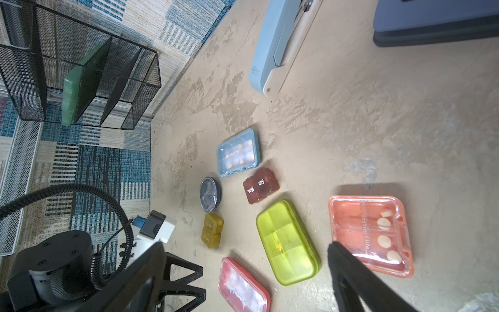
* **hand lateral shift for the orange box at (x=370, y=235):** 0.130m to the right
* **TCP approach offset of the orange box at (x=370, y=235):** 0.069m
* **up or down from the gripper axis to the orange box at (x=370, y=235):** down
